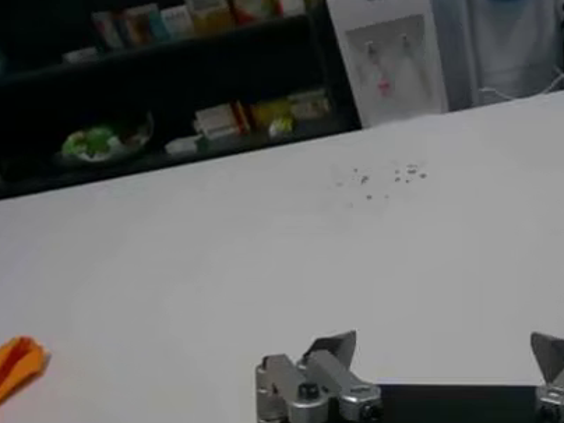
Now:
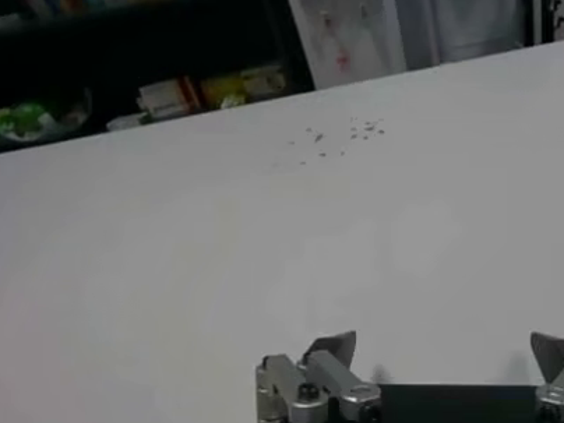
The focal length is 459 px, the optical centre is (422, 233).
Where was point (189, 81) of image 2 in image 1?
[240, 105]
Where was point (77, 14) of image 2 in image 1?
[144, 48]
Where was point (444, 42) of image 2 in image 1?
[483, 68]
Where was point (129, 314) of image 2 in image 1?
[198, 346]
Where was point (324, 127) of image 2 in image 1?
[367, 169]
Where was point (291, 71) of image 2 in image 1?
[334, 98]
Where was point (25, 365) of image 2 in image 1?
[114, 387]
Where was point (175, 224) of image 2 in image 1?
[236, 260]
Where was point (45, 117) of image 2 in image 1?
[113, 140]
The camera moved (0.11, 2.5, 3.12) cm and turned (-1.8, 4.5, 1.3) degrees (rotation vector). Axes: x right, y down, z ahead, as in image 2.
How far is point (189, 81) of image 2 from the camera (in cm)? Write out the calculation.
Same point in image 1: (240, 105)
Lens distortion: small
Without the rotation = (240, 105) rotated by (1.8, -4.5, -1.3) degrees = (192, 89)
Disparity in y = 89 − 81 = 8 px, too small to triangulate
Depth ≈ 167.1 cm
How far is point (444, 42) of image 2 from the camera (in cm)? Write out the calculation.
Same point in image 1: (483, 68)
Lens distortion: small
Without the rotation = (483, 68) rotated by (1.8, -4.5, -1.3) degrees = (443, 52)
Disparity in y = 52 − 42 = 10 px
Pixels from centre = 52 − 233 = -181 px
Depth = (focal length × move down − pixels from centre × move ahead) / disparity = (459 × 2.5 − (-181) × 3.12) / 10 = (1147.5 − (-564.72)) / 10 = 1712.22 / 10 = 171.2 cm
